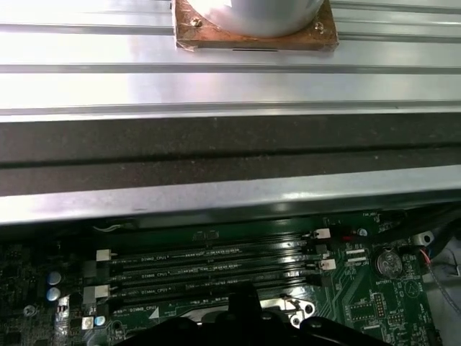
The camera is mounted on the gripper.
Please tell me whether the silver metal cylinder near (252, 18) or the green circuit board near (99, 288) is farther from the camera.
the silver metal cylinder
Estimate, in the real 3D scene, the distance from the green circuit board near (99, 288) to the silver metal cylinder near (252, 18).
240 mm
